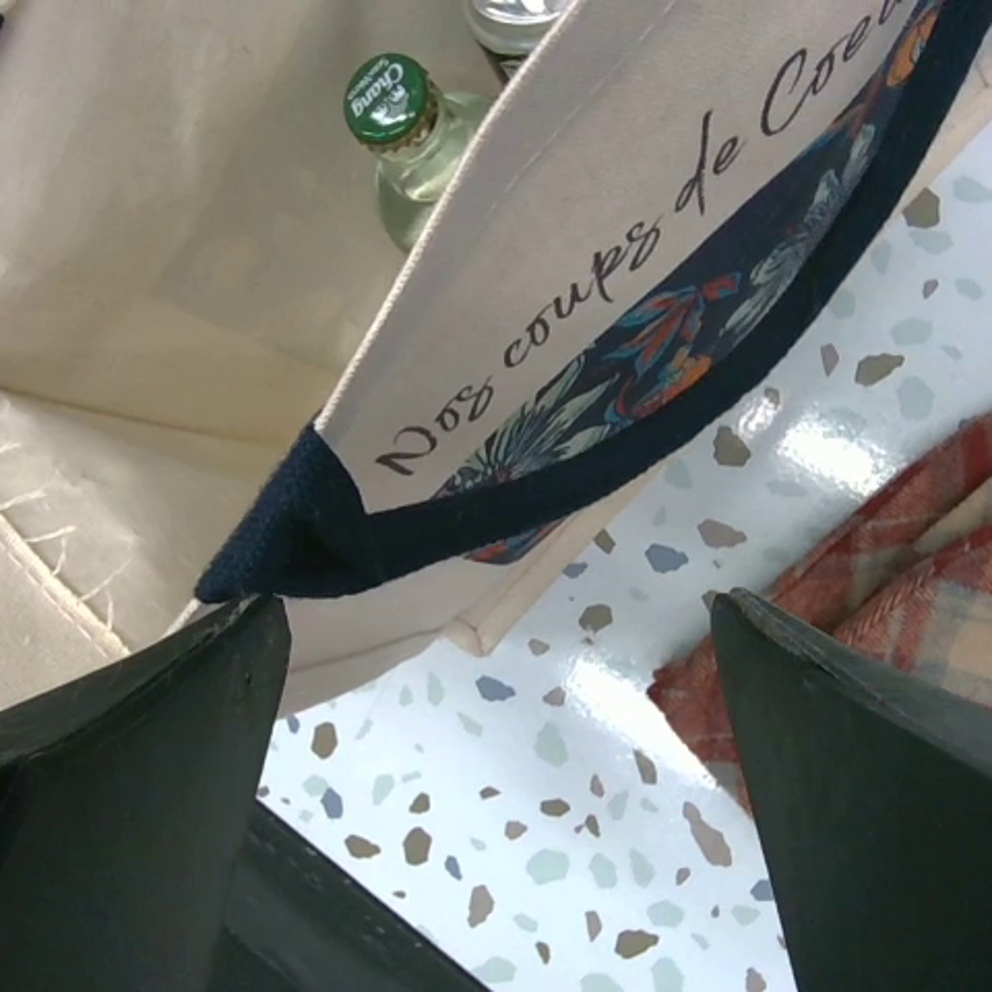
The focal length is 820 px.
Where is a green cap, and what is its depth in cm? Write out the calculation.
Position in the image: (389, 94)
Endpoints: (389, 54), (389, 143)
Apparent size = 143 - 54 = 89 px
Real size ≈ 2.6 cm
Depth = focal length * real size / apparent size = 820 * 2.6 / 89 = 24.0 cm
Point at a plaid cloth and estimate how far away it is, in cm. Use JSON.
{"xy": [990, 573], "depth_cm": 28.5}
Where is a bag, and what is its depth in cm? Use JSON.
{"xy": [104, 298], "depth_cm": 25.4}
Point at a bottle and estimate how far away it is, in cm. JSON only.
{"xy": [416, 125], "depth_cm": 23.0}
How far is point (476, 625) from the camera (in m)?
0.390
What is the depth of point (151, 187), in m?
0.246
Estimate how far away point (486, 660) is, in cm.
39.3
